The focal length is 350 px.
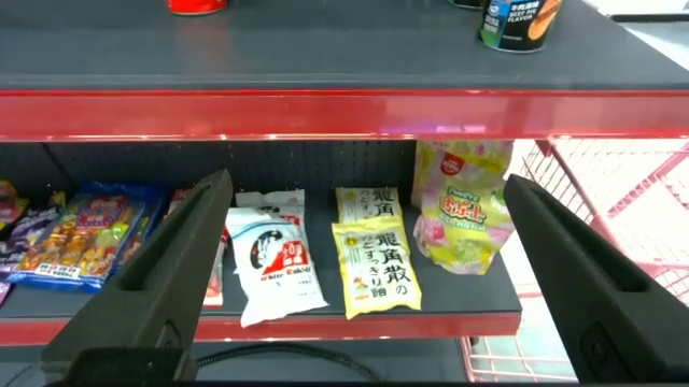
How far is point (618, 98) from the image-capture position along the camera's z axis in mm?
282

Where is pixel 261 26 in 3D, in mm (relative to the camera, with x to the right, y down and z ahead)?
(-85, -180, 362)

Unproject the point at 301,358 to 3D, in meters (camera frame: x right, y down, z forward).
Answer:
(-0.099, 0.371, 0.832)

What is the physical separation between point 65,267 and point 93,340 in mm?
642

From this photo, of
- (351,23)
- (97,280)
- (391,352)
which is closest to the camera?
(351,23)

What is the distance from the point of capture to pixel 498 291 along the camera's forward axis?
0.58m

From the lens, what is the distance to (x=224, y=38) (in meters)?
0.34

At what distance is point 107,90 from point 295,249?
0.35m

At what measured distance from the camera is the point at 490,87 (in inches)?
10.98

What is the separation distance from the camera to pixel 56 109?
27.6 cm

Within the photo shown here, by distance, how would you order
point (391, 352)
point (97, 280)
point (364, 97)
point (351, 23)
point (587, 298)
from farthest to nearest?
point (391, 352) > point (97, 280) > point (351, 23) > point (364, 97) > point (587, 298)

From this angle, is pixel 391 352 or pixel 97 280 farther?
pixel 391 352

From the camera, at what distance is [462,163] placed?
547 millimetres

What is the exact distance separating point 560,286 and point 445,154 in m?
0.48

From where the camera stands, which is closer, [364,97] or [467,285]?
[364,97]

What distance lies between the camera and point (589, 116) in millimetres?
286

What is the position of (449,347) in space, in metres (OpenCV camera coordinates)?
(0.257, 0.359, 0.863)

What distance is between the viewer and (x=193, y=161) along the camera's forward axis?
66.5cm

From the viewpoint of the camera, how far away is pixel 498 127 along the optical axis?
0.935 feet

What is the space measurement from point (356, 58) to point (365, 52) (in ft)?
0.06

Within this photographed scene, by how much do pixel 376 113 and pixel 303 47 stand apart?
4.03 inches

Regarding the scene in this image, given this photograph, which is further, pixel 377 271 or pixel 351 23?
pixel 377 271

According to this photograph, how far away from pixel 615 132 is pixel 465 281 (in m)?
0.36
